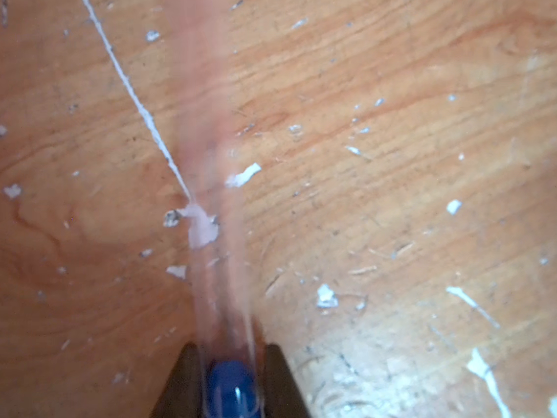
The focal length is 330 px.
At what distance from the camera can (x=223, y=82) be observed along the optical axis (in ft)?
0.330

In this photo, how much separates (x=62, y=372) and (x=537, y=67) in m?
0.177

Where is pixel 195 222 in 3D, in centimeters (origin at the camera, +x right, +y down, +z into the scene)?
(-2.5, 0.4, 9.8)

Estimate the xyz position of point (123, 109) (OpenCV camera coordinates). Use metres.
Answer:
(-0.048, -0.029, 0.094)

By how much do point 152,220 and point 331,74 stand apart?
0.072 metres

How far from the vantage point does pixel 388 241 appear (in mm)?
111

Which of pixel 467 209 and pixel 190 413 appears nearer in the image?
pixel 190 413

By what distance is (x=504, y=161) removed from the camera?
4.70 inches

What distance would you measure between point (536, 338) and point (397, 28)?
103 mm

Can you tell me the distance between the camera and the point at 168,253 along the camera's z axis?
9.6cm

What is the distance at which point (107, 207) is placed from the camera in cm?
9.3

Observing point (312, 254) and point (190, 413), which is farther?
point (312, 254)

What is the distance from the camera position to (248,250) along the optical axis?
0.101 m

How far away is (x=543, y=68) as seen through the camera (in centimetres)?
12.3

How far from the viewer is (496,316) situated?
117mm

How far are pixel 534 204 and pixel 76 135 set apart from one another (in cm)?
14.8

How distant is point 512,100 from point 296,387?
11.1 cm

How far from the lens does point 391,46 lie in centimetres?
11.2

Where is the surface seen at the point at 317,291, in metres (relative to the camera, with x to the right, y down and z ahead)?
(0.011, 0.023, 0.105)

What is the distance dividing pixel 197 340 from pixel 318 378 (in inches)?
1.47

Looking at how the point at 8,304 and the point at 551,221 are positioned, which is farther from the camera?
the point at 551,221
